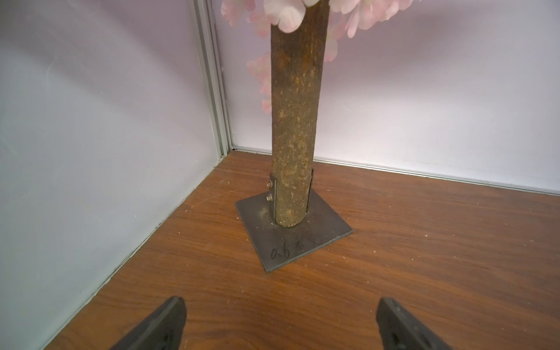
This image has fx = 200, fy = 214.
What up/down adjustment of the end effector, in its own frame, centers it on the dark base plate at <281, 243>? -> 3.9 in down
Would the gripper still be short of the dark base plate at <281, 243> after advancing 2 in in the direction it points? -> Yes
